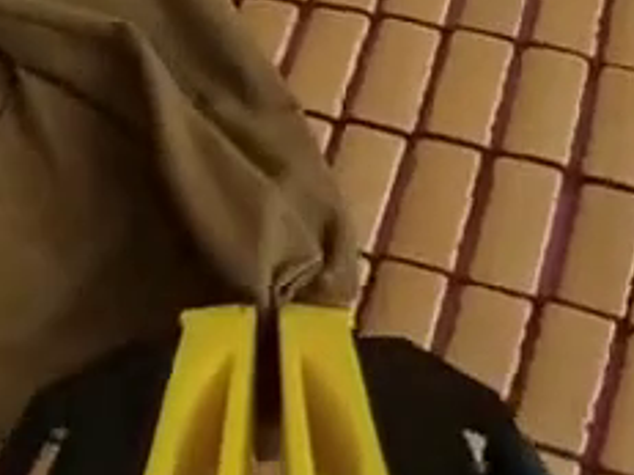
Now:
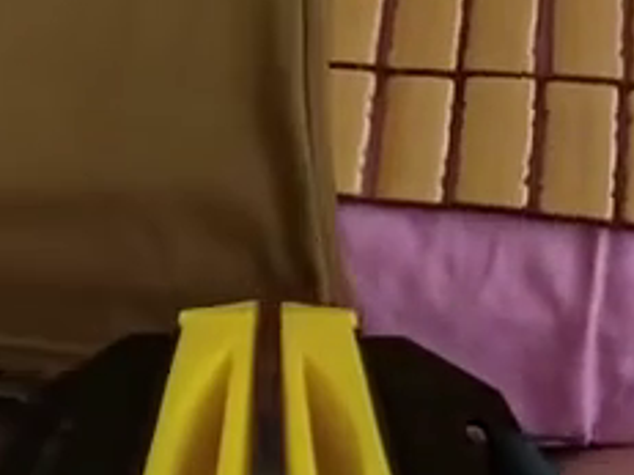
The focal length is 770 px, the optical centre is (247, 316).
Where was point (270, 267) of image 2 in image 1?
out of view
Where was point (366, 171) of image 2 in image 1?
out of view
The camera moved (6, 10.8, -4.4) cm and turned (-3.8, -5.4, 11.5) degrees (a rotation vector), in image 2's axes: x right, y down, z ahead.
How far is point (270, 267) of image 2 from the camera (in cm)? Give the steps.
In image 1: out of view, so can't triangulate
Estimated depth ~ 22.6 cm
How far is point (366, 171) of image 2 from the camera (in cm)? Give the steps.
In image 1: out of view, so can't triangulate
Estimated depth ~ 21.0 cm
